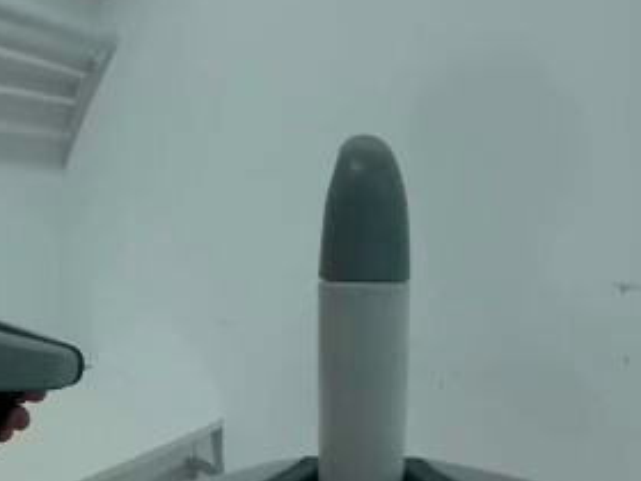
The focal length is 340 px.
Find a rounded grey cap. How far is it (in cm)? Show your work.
Position in the image: (367, 218)
Edges: (326, 209), (406, 209)
Apparent span = 406 − 326 = 80 px
Real span ≈ 2.0 cm
Distance from the camera = focal length × real span / apparent span = 340 × 2.0 / 80 = 8.5 cm
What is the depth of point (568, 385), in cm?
44.7
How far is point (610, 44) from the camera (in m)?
0.380
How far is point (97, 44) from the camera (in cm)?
100.6
